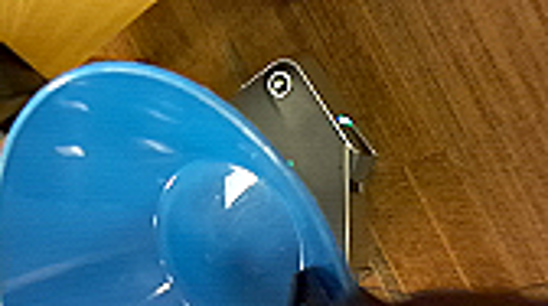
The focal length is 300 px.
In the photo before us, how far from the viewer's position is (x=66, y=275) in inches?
6.66

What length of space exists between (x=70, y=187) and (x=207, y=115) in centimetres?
9.8

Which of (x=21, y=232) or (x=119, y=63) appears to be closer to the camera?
(x=119, y=63)

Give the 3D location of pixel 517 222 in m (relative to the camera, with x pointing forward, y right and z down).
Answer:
(0.807, 0.668, 0.193)

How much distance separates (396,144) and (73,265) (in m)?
0.862

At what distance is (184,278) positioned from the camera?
0.192 metres

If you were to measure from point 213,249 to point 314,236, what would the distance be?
93mm

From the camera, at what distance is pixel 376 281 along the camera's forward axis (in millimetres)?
1003

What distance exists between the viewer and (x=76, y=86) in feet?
0.436

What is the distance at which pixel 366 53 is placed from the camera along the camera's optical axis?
2.798 ft

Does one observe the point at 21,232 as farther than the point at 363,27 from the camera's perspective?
No

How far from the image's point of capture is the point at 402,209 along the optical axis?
0.916m

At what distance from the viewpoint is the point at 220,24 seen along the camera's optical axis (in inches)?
39.53

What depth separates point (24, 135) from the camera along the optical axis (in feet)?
0.478

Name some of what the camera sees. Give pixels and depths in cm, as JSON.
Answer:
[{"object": "blue bowl", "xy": [138, 187], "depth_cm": 18.8}]

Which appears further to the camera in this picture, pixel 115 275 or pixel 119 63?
pixel 115 275

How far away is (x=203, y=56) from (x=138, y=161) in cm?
96.1

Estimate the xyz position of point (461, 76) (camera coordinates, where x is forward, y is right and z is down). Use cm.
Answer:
(78.2, 50.0, -20.4)
